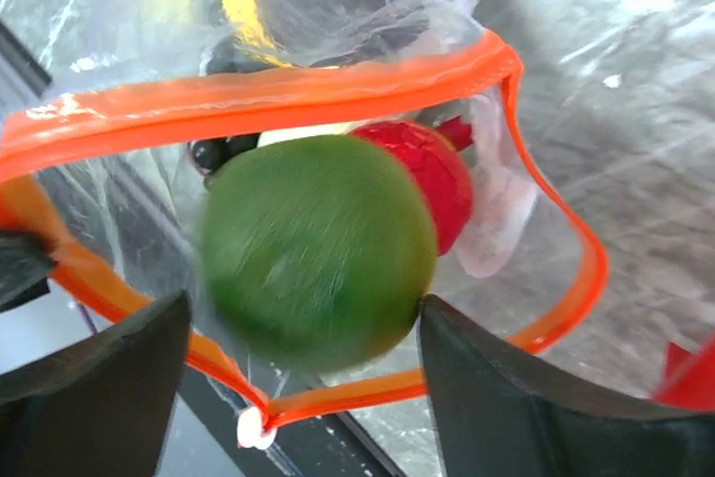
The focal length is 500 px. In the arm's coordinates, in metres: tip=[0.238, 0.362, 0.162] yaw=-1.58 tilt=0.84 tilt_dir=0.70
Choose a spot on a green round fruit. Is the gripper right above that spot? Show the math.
Green round fruit: pixel (318, 234)
Going straight down, the gripper lands at: (301, 303)
Offset right in the image ≈ 0.014 m
Offset up in the image ≈ 0.025 m
Image right, in the arm's axes = (cos(yaw), sin(yaw)) = (cos(-1.58), sin(-1.58)) = (-0.009, -1.000)
Image up, in the arm's axes = (-sin(yaw), cos(yaw)) = (1.000, -0.009)
Move = offset right × image right + offset up × image up = 0.014 × (-0.009, -1.000) + 0.025 × (1.000, -0.009) = (0.025, -0.014) m
Goal = tip + move = (0.238, 0.362) + (0.025, -0.014) = (0.263, 0.348) m
Length of the move = √(0.025² + (-0.014)²) = 0.029 m
Lined up (within 0.02 m)? 0.029 ≥ 0.02, so no
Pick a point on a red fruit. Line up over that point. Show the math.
Red fruit: pixel (429, 155)
Going straight down, the gripper lands at: (301, 303)
Offset right in the image ≈ 0.002 m
Offset up in the image ≈ 0.037 m
Image right, in the arm's axes = (cos(yaw), sin(yaw)) = (cos(-1.58), sin(-1.58)) = (-0.009, -1.000)
Image up, in the arm's axes = (-sin(yaw), cos(yaw)) = (1.000, -0.009)
Move = offset right × image right + offset up × image up = 0.002 × (-0.009, -1.000) + 0.037 × (1.000, -0.009) = (0.037, -0.002) m
Goal = tip + move = (0.238, 0.362) + (0.037, -0.002) = (0.275, 0.360) m
Length of the move = √(0.037² + (-0.002)²) = 0.037 m
Lined up already (within 0.02 m)? 0.037 ≥ 0.02, so no
